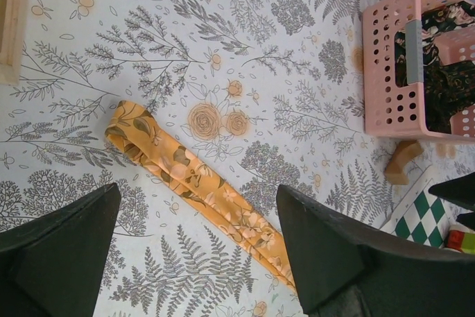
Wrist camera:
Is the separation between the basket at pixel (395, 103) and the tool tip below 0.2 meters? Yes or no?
No.
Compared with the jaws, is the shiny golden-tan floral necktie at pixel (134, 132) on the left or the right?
Left.
